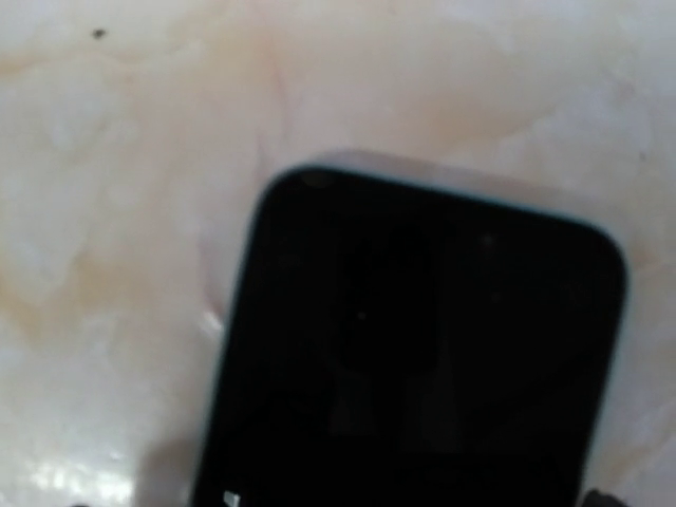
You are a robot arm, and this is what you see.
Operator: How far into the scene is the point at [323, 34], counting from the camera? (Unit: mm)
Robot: About 110 mm.
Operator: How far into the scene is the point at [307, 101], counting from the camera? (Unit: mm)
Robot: About 109 mm.
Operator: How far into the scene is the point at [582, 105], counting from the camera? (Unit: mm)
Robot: About 105 mm.
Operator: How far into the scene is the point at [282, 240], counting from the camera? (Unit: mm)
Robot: About 104 mm.
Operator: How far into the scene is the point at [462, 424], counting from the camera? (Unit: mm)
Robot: About 99 mm.
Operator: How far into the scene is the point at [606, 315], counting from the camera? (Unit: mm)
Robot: About 101 mm.
